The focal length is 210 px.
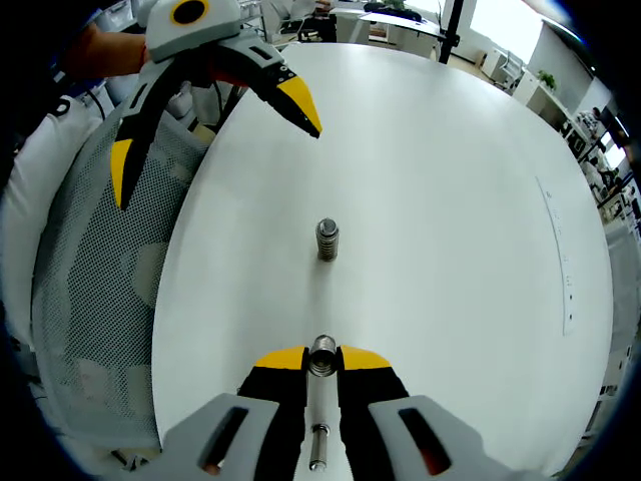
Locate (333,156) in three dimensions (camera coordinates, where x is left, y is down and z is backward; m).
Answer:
(-0.010, -0.106, -0.229)

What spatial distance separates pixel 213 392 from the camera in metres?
0.15

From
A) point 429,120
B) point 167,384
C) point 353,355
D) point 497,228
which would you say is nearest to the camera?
point 353,355

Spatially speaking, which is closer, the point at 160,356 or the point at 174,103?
the point at 160,356

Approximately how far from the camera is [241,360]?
15.9 centimetres

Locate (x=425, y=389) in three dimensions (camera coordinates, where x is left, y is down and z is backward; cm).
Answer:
(-9.3, 13.0, -14.6)

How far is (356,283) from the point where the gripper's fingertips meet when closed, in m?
0.07

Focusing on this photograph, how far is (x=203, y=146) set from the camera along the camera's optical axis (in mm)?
243

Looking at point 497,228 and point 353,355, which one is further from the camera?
point 497,228

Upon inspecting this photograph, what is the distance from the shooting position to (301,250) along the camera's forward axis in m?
0.19

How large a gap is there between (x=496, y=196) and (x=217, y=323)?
1.201ft

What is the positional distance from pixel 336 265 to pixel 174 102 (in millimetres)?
1862

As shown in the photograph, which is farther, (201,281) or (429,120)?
(429,120)

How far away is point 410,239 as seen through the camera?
0.19 meters

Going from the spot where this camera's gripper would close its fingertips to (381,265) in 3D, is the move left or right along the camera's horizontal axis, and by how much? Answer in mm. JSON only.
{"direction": "right", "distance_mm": 47}

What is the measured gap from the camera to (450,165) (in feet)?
0.74

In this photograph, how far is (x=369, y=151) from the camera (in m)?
0.23

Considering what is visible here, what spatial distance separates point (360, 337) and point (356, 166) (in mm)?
177

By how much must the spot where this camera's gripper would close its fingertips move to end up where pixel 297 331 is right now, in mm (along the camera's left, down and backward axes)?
(26, 9, -43)

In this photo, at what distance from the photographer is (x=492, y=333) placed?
0.16 metres

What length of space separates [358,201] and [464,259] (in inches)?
5.05

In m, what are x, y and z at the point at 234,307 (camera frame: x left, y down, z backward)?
(0.082, 0.054, -0.175)

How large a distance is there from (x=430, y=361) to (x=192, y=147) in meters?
0.38

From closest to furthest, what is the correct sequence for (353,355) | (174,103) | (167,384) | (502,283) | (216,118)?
(353,355) → (167,384) → (502,283) → (216,118) → (174,103)

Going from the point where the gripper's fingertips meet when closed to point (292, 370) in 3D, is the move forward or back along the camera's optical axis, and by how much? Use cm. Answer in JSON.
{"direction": "back", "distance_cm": 4.9}

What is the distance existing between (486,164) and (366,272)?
0.26m

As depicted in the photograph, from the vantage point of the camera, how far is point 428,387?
5.78 inches
